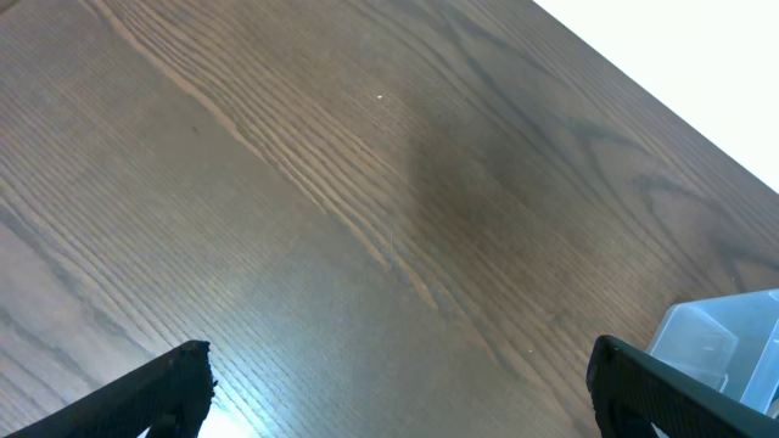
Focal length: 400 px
What's the sideways correction so the jaws line up with the container located at <715, 341>? Answer: right by 12.8 inches
Along the approach direction, how far is the container located at <715, 341> past the fingertips? Answer: around 9.0 inches
